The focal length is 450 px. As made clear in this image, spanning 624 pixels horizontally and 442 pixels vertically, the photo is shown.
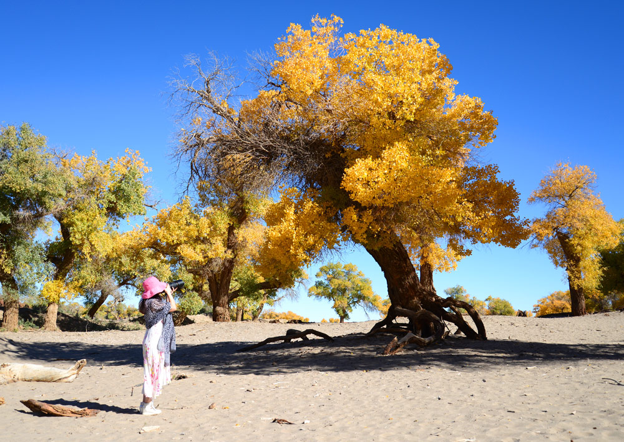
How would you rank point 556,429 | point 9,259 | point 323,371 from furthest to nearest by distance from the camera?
point 9,259 → point 323,371 → point 556,429

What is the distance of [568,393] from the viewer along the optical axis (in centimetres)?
663

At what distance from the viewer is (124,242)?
2223 cm

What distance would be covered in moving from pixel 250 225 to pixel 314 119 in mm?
12012

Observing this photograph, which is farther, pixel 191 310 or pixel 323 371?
pixel 191 310

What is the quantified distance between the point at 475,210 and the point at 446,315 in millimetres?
3540

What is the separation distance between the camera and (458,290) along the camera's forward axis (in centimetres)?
4791

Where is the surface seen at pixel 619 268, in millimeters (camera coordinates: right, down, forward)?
(13451, 2076, 19594)

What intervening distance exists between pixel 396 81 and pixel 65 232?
18785 mm

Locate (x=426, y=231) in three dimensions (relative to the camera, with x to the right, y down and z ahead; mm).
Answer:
(3215, 298, 12570)

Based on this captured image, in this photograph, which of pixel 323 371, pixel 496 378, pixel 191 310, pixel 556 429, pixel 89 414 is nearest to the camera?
pixel 556 429

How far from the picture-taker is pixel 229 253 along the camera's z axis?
21047mm

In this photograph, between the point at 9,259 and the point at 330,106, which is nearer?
the point at 330,106

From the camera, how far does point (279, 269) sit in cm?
1470

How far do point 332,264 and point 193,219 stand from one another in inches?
652

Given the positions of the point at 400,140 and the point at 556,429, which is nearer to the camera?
the point at 556,429

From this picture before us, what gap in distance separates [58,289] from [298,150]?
15129mm

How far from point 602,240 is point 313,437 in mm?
24585

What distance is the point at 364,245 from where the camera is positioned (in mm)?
12172

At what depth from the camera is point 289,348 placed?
517 inches

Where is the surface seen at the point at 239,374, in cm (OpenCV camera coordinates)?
(-157, 331, 964)

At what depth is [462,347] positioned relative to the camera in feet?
38.2

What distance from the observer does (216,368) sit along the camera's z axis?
34.6ft
